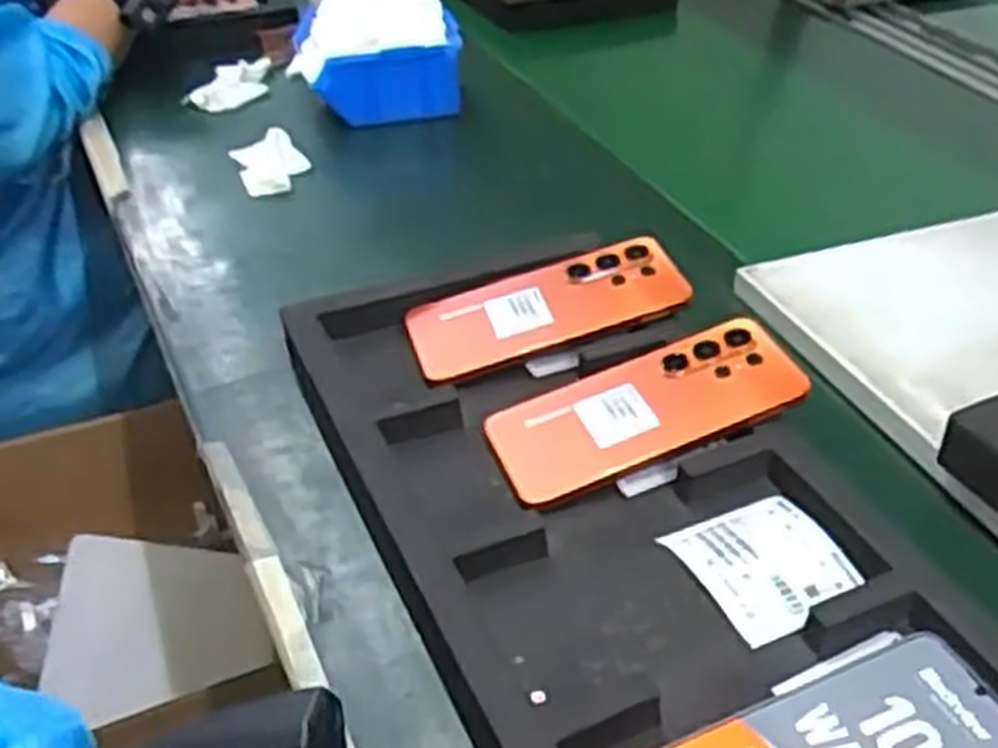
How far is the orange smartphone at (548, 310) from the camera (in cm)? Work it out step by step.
Edges: (413, 352), (678, 268)
Real size across the line of sight ≈ 17.4 cm
Size in the image = sqrt((678 - 413)^2 + (352 - 268)^2) = 278 px
Focal length ≈ 1060 px
Distance = focal length * real size / size in the image = 1060 * 17.4 / 278 = 66.3 cm
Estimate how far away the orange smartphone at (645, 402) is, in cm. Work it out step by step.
Edges: (500, 468), (788, 354)
Real size across the line of sight ≈ 17.3 cm
Size in the image = sqrt((788 - 500)^2 + (468 - 354)^2) = 310 px
Distance = focal length * real size / size in the image = 1060 * 17.3 / 310 = 59.2 cm
